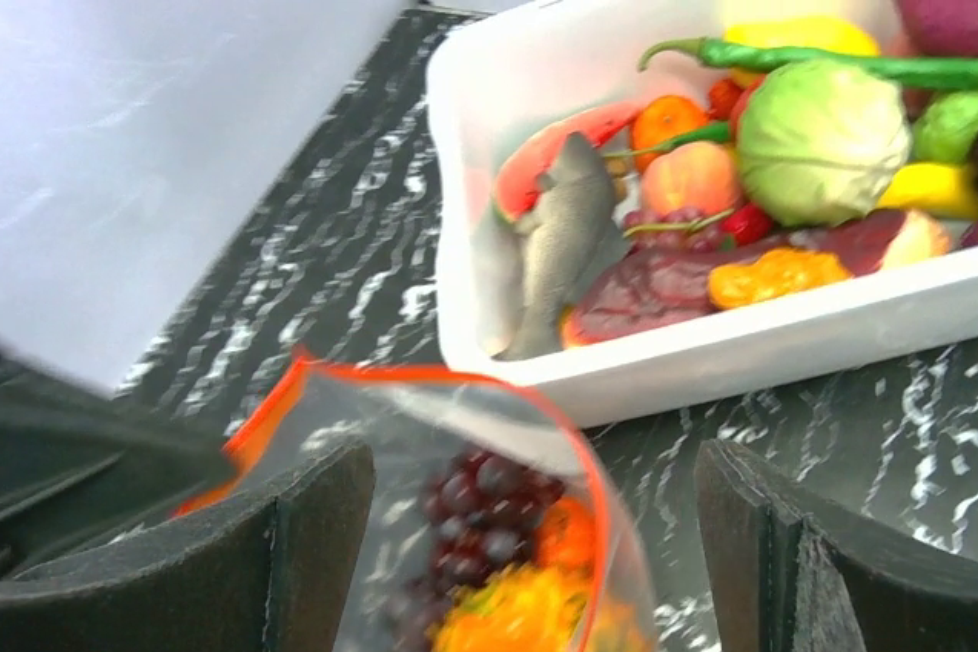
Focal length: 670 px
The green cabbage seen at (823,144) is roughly 0.097 metres across.
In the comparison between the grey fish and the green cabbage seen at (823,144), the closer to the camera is the green cabbage.
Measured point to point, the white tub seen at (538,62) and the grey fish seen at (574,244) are 0.171 metres apart.
